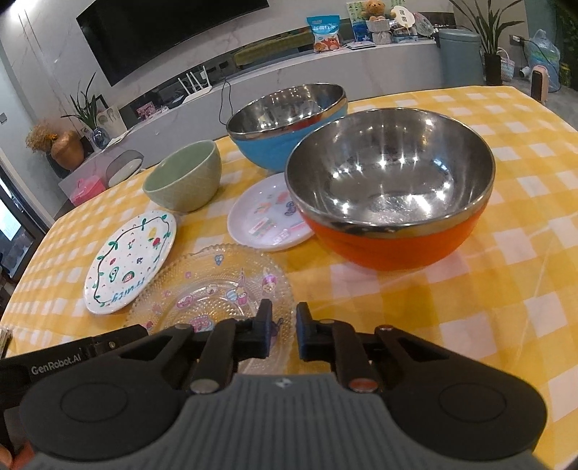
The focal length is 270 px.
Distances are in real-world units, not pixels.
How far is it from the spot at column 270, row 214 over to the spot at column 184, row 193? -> 3.7 in
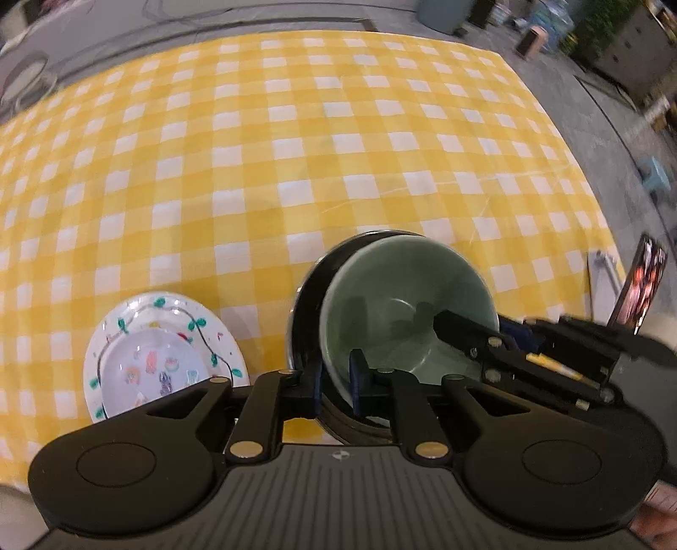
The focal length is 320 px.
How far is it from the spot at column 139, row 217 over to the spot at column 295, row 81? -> 9.6 in
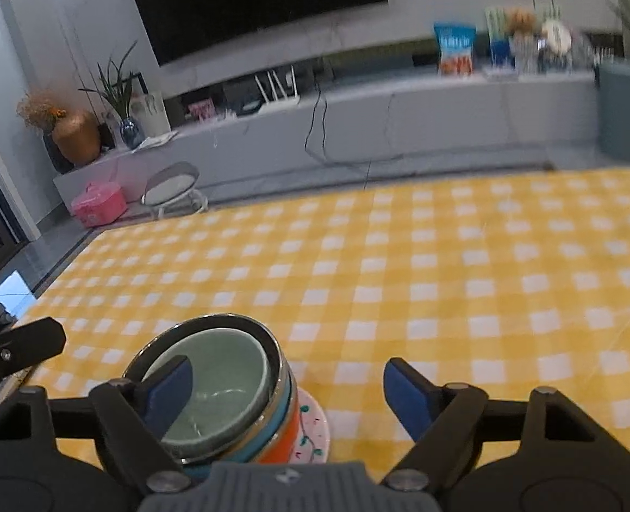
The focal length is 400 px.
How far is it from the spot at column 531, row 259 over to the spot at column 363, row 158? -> 56.9 in
